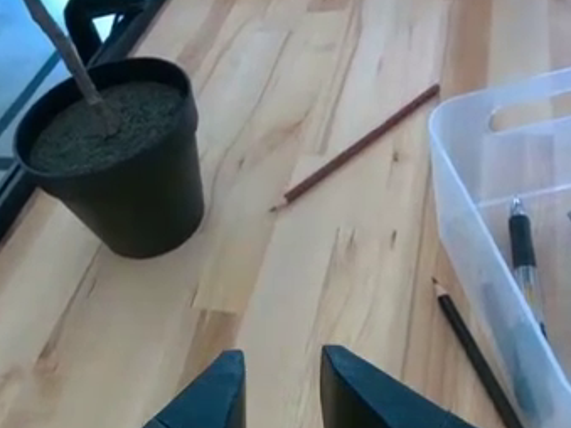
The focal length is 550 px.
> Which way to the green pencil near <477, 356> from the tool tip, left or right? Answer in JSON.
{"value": "right"}
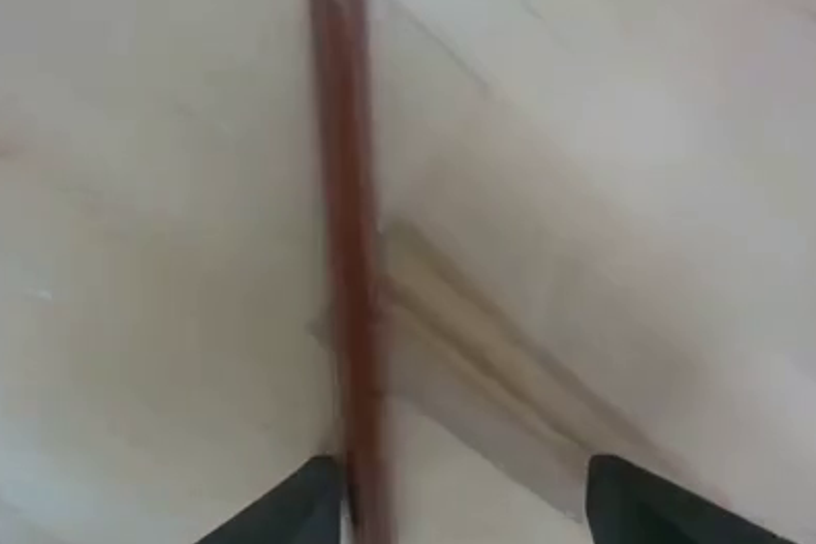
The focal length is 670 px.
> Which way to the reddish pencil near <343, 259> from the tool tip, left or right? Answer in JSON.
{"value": "left"}
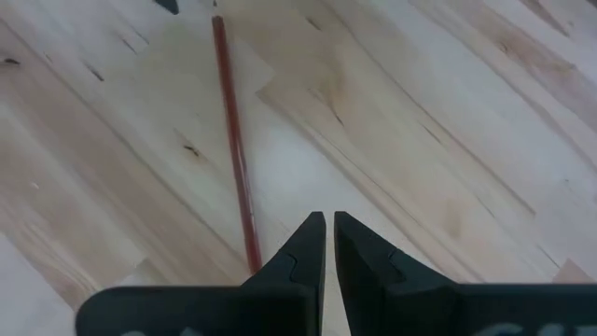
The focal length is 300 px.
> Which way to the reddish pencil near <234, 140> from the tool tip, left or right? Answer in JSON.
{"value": "left"}
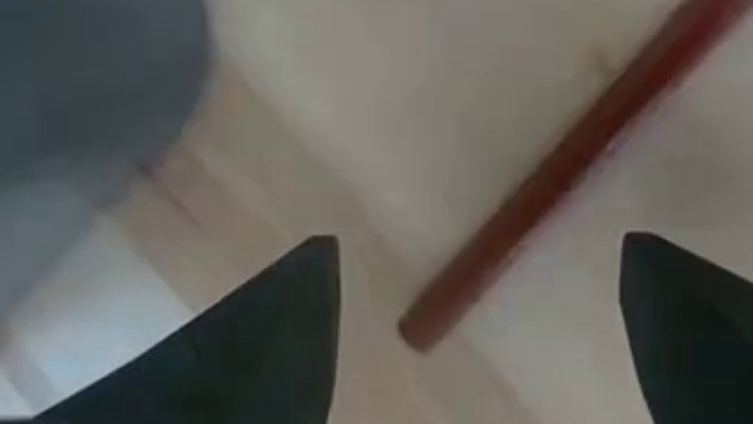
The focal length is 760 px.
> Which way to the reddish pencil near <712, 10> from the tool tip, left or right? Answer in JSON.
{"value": "right"}
